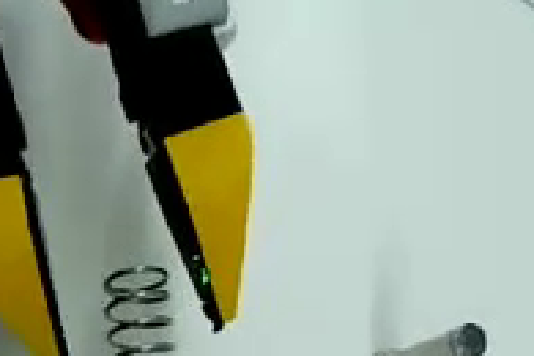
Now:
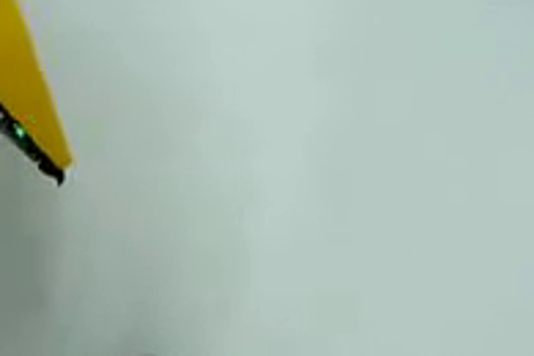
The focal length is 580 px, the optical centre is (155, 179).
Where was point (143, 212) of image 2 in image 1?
[345, 224]
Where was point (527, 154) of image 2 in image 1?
out of view
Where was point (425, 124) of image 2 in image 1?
out of view
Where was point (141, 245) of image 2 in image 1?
[344, 250]
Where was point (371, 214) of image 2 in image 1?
[504, 245]
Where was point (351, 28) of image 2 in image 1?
[490, 97]
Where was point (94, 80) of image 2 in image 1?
[303, 112]
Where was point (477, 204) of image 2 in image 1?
out of view
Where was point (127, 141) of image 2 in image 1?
[331, 166]
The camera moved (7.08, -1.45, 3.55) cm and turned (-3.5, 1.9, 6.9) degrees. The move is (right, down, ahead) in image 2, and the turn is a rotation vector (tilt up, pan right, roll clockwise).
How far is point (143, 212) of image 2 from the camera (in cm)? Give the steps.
Same point in image 1: (345, 224)
Lens distortion: too large to triangulate
Depth ≈ 18.3 cm
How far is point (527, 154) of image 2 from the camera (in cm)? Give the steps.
Same point in image 1: out of view, so can't triangulate
Depth ≈ 19.4 cm
